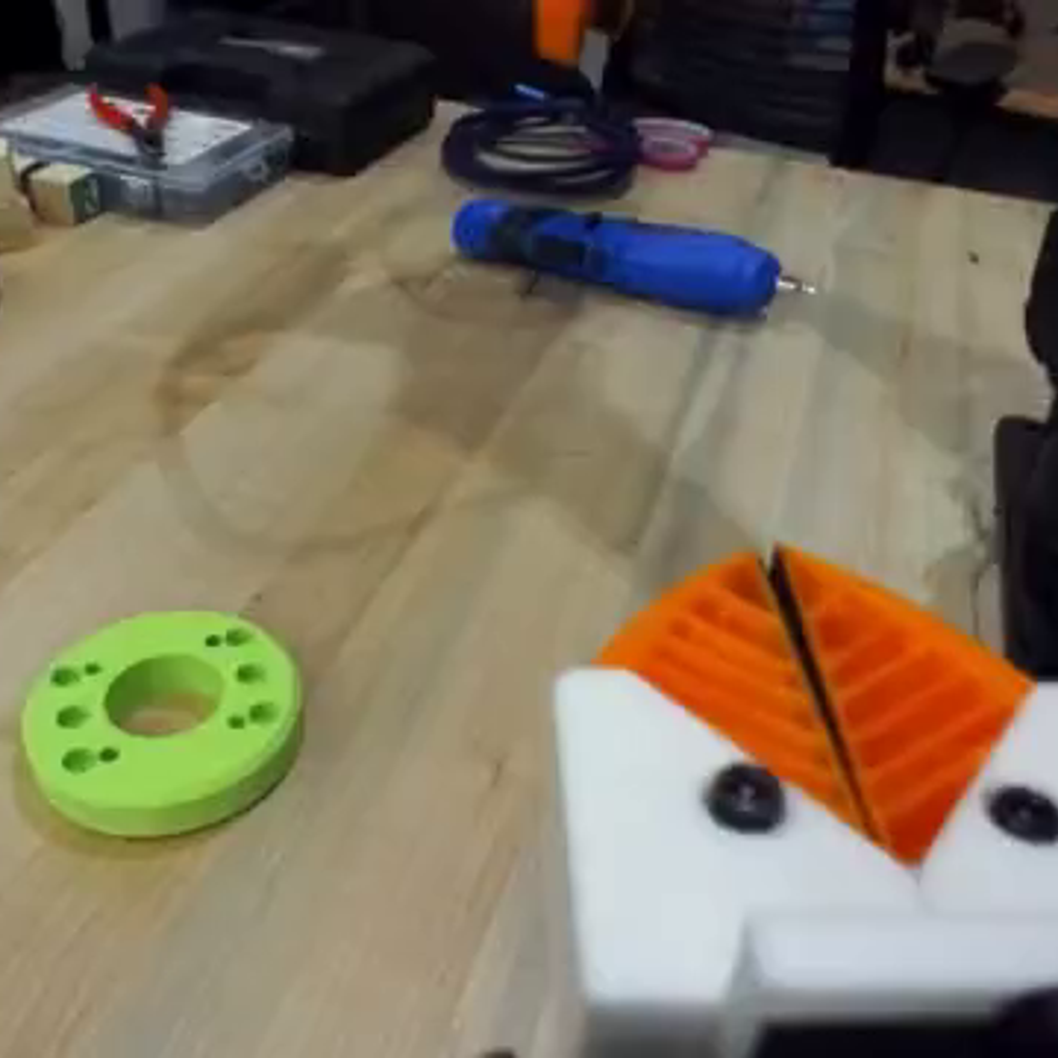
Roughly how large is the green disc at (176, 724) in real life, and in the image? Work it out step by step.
Actual size ≈ 8.6 cm
Edges: (22, 724), (298, 724)
Apparent size = 298 - 22 = 276 px
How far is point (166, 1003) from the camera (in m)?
0.290
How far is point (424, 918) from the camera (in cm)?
31.7
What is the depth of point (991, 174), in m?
1.471
